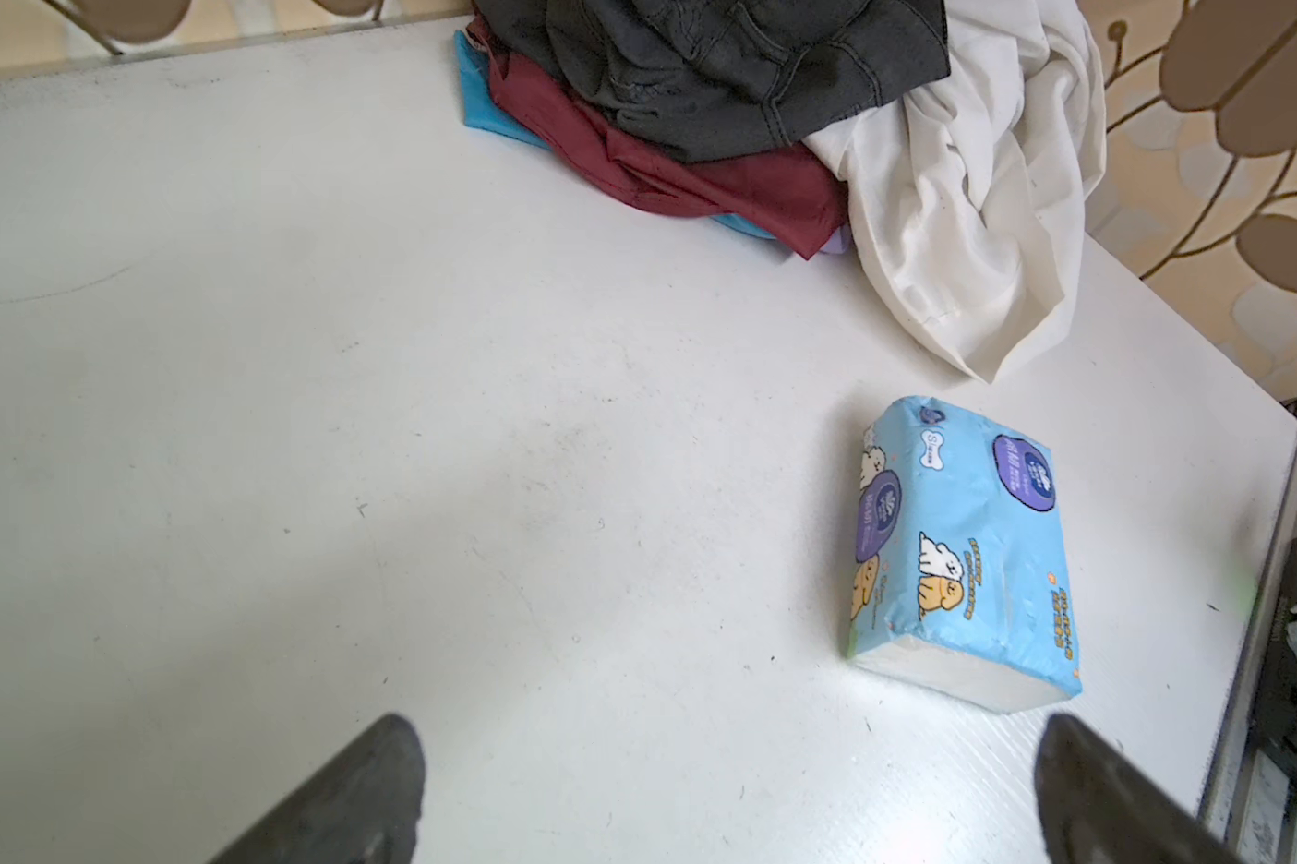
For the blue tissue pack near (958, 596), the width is 106 millimetres.
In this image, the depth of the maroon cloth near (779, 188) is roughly 465 millimetres.
